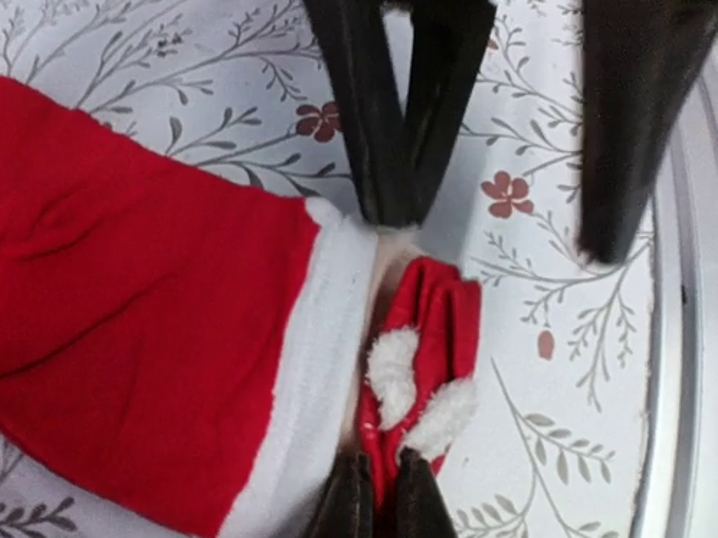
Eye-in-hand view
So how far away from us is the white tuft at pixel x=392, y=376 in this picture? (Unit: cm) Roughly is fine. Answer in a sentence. From the lens, the white tuft at pixel x=392, y=376 is about 9 cm away.
